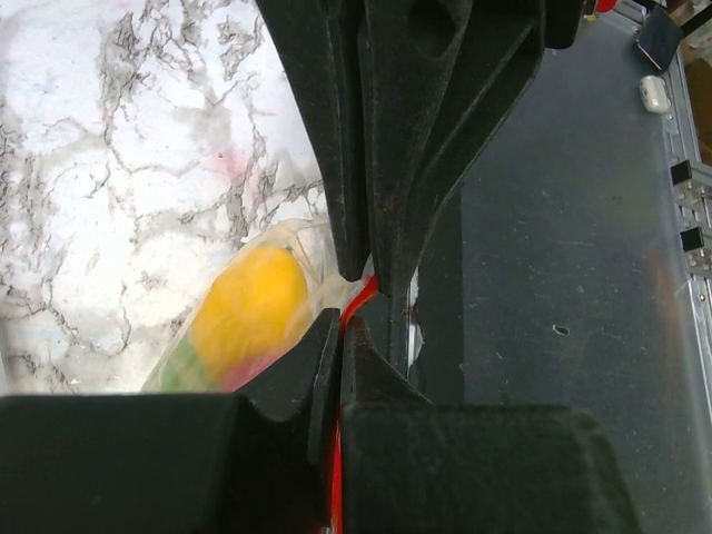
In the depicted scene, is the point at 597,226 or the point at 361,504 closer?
the point at 361,504

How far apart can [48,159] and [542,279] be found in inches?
19.52

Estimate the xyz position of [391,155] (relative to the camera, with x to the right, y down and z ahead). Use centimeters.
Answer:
(0.7, -2.5, 9.2)

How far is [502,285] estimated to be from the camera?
1.572 ft

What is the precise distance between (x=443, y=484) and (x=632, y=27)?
36.97 inches

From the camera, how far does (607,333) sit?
525 mm

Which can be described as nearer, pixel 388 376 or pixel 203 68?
pixel 388 376

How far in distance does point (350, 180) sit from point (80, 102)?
1.184ft

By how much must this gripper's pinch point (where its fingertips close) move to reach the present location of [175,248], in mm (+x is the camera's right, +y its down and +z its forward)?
(-145, -38, 208)

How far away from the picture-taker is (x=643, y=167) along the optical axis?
64.1cm

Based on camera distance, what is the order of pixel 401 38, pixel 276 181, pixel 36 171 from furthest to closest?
pixel 276 181
pixel 36 171
pixel 401 38

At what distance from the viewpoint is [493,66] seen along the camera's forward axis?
0.10m

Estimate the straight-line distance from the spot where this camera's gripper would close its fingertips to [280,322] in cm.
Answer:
10.5

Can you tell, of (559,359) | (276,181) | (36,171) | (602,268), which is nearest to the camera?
(36,171)

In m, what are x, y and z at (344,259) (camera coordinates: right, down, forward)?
(-0.004, -0.004, 0.125)

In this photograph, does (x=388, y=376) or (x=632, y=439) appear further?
(x=632, y=439)

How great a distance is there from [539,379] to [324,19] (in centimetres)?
46.5

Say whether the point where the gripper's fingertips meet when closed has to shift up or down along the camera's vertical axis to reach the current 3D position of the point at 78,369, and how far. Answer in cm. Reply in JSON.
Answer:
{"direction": "down", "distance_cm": 5.1}

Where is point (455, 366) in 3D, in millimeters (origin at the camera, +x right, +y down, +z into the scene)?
(95, 93, 430)

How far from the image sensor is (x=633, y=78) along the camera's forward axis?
2.264 ft

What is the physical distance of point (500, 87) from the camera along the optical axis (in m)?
0.12

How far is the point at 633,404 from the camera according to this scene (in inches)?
20.12

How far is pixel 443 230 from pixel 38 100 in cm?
37.9

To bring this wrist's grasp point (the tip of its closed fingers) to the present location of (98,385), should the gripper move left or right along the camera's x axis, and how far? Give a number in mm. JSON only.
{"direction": "left", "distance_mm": 182}

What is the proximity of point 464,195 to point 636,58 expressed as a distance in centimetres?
48.3

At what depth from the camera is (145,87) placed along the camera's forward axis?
0.38 m

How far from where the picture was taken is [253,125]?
413 millimetres
